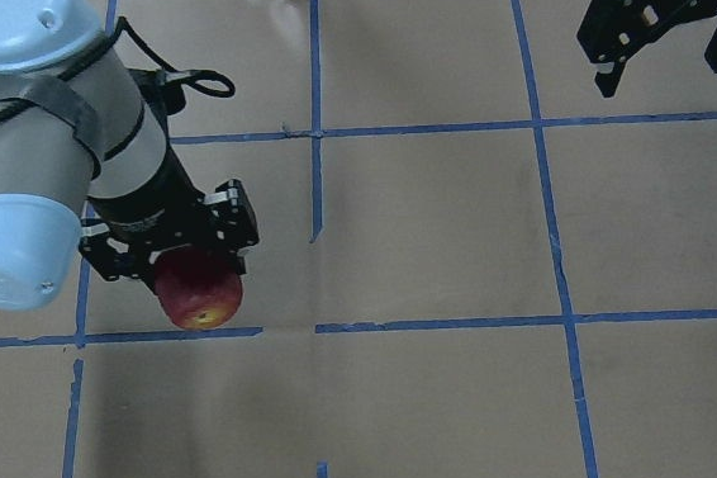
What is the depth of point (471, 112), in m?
0.98
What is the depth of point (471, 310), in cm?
88.1
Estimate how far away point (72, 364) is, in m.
0.88
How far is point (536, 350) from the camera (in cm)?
86.3
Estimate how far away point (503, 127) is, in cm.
97.3
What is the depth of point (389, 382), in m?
0.86
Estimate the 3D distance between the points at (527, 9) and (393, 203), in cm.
31.3
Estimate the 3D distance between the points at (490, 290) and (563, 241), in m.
0.10
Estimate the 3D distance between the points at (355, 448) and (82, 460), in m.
0.26
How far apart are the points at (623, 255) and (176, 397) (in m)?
0.48
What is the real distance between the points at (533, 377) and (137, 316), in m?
0.40
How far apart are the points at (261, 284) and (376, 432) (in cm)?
19.8
